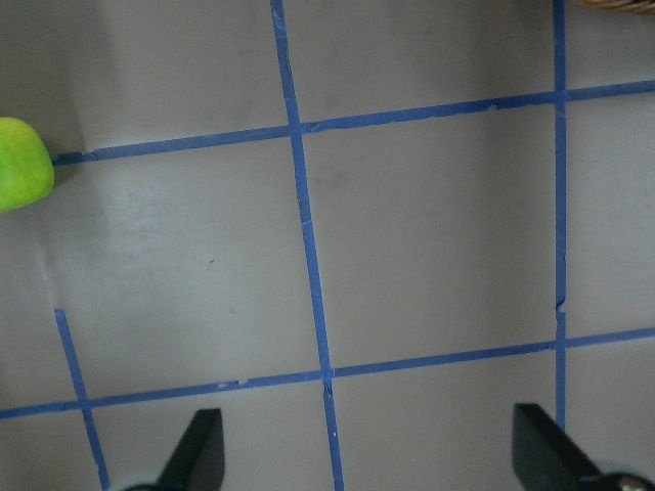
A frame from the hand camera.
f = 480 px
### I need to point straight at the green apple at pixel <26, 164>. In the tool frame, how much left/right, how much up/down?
You'd move 24.7 centimeters left and 9.7 centimeters up.

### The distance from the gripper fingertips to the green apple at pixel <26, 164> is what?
34.3 centimeters in a straight line.

